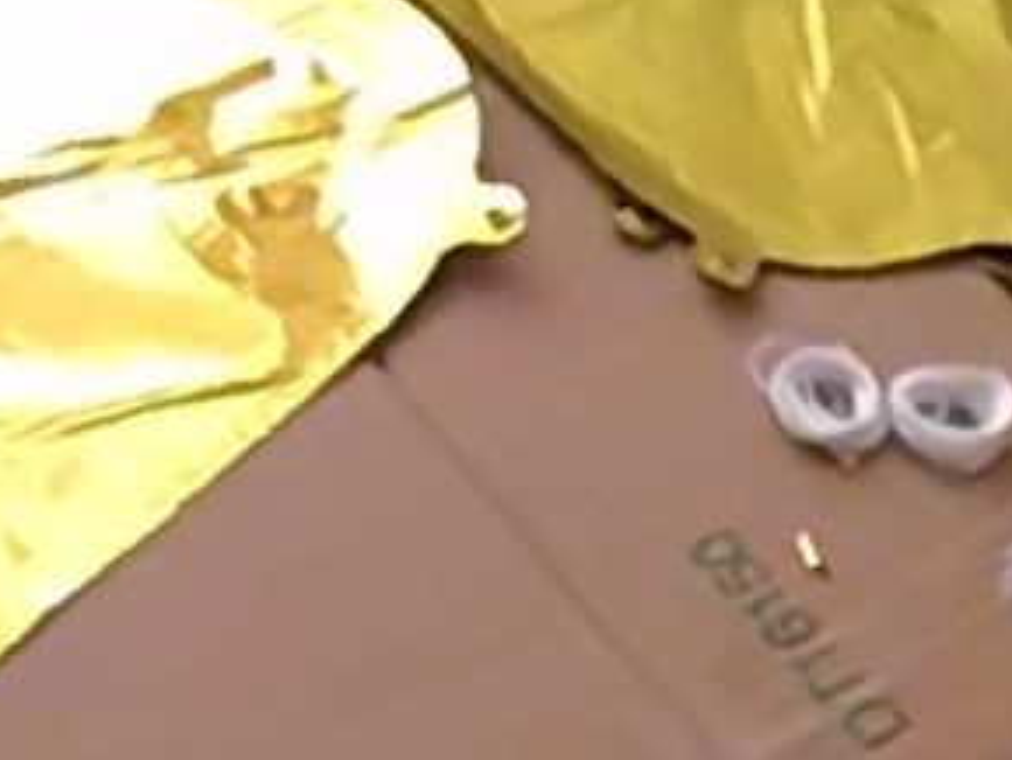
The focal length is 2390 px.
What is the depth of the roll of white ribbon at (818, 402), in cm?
56.3
